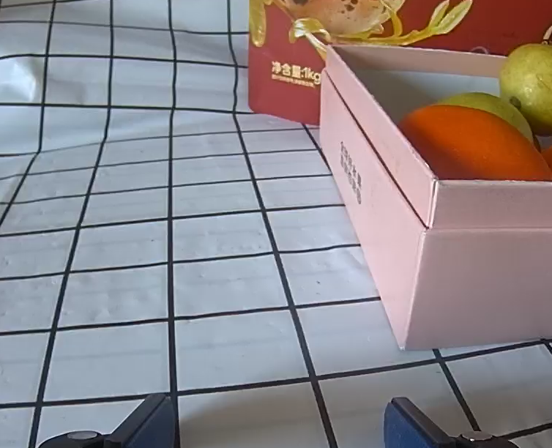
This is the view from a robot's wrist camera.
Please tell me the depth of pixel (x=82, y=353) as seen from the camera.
18.7 centimetres
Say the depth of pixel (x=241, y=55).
41.5 centimetres
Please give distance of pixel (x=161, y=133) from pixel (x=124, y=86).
4.5 centimetres
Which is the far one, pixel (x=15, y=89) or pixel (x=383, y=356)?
pixel (x=15, y=89)
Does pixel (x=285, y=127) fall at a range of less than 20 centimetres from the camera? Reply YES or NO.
NO
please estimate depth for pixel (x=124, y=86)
37.1 centimetres
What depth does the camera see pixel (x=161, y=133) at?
37.4 centimetres
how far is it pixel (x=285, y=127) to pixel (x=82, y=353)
24.1 centimetres
